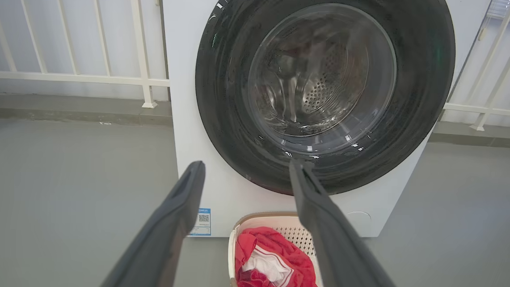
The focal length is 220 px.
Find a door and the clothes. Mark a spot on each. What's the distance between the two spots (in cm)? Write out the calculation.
Door: at (223, 119), depth: about 41.4 cm
Clothes: at (276, 267), depth: about 43.5 cm
Difference in the image plane: about 30.9 cm
Depth difference = 43.5 - 41.4 = 2.1 cm
Total distance = sqrt(difference in the image plane^2 + depth difference^2) = sqrt(30.9^2 + 2.1^2) = 31.0 cm
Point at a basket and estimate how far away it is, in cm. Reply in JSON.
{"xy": [239, 228], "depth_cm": 50.4}
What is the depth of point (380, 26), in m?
0.369
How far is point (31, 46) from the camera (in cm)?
105.5
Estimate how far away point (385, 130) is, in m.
0.450
